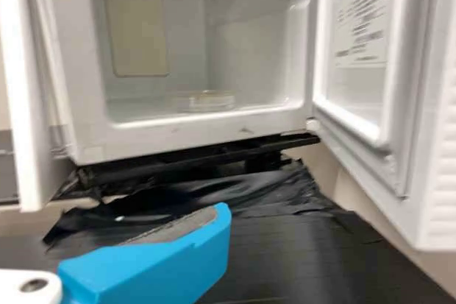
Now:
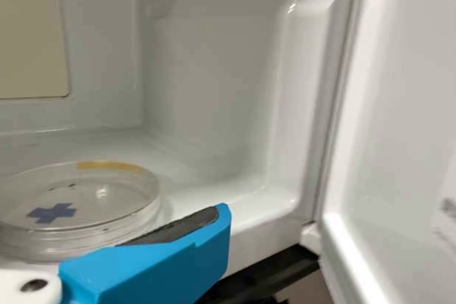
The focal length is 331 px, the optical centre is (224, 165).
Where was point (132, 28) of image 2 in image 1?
[203, 32]
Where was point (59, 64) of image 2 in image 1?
[165, 55]
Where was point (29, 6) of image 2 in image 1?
[152, 23]
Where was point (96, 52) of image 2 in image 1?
[184, 47]
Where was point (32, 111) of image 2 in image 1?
[151, 83]
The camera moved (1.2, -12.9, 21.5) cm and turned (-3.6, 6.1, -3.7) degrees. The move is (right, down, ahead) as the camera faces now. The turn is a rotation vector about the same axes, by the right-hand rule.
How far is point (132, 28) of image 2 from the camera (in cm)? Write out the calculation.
Match in image 1: (203, 32)
Lens distortion: small
Corrected for the turn = (203, 32) rotated by (3.6, -6.1, 3.7) degrees = (176, 3)
Parallax in x = 176 − 132 = 44 px
Pixels from centre = 176 − 224 = -48 px
Depth = (focal length × move right − pixels from centre × move ahead) / parallax = (331 × 1.2 − (-48) × 21.5) / 44 = (397.2 − (-1032)) / 44 = 1429.2 / 44 = 32.5 cm
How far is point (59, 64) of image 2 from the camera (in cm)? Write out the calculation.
Match in image 1: (165, 55)
Lens distortion: small
Corrected for the turn = (165, 55) rotated by (3.6, -6.1, 3.7) degrees = (134, 23)
Parallax in x = 134 − 59 = 75 px
Pixels from centre = 134 − 224 = -90 px
Depth = (focal length × move right − pixels from centre × move ahead) / parallax = (331 × 1.2 − (-90) × 21.5) / 75 = (397.2 − (-1935)) / 75 = 2332.2 / 75 = 31.1 cm
